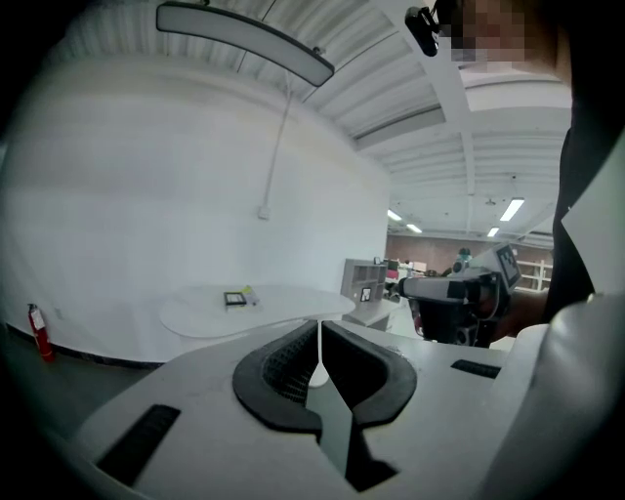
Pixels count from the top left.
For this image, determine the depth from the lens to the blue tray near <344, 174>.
This image doesn't seem to have a blue tray in it.
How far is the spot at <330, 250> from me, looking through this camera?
1.55 m
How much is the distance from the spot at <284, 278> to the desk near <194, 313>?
0.78 m
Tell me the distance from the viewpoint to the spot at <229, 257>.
0.97 m
